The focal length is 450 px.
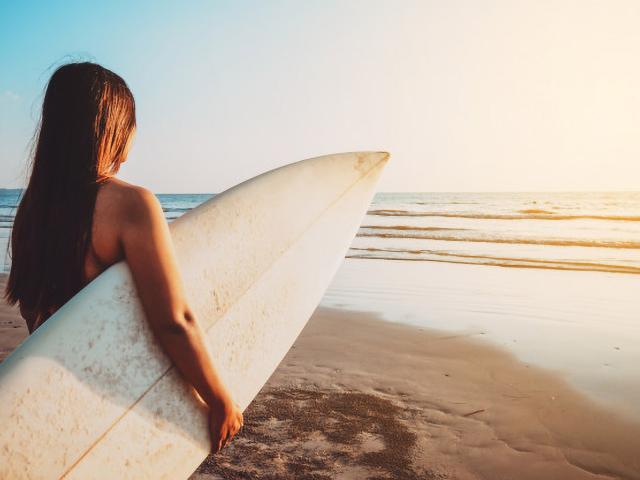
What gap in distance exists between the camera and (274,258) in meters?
1.92

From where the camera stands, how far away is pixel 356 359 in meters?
3.68

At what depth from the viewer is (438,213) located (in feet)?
73.5

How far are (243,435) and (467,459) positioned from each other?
1.15 metres

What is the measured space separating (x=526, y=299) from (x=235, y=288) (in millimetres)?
4958

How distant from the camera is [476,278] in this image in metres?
7.12

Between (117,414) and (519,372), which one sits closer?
(117,414)

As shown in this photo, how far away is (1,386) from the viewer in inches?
47.7

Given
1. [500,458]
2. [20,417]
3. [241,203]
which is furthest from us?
[500,458]

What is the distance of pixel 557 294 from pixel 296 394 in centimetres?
452

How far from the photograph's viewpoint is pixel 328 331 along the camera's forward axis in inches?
175

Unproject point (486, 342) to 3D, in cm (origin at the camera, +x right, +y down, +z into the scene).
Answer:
(152, 93, 414)

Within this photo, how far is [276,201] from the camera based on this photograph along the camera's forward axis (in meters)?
2.05

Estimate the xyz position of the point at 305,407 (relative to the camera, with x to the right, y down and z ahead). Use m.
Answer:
(-0.09, 1.02, 2.75)

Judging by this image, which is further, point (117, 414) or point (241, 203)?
point (241, 203)

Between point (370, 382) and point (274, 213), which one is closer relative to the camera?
point (274, 213)

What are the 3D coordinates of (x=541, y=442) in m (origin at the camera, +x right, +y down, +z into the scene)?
(1.19, 1.09, 2.45)

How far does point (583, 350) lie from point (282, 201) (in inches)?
128

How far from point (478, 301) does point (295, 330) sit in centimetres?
413

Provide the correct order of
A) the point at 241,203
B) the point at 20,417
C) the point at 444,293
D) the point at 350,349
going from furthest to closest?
the point at 444,293 > the point at 350,349 > the point at 241,203 > the point at 20,417

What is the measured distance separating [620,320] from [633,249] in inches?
255

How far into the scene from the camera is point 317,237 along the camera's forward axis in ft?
7.11

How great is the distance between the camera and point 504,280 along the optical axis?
7.01m
